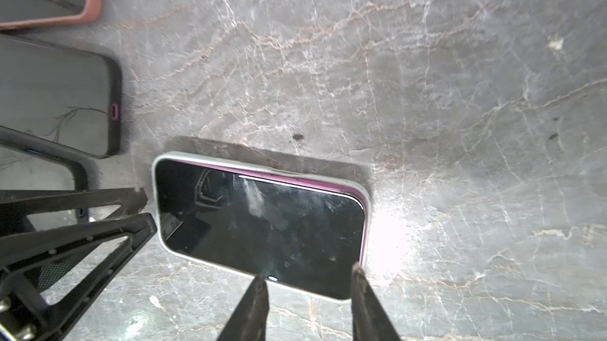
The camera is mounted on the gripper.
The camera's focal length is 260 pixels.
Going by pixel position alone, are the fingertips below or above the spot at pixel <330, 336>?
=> Above
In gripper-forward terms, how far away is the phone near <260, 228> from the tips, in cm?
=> Around 6.7 cm
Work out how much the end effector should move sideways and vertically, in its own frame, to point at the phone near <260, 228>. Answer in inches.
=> 1.1 in left, 1.4 in down
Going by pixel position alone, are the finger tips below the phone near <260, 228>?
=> Yes
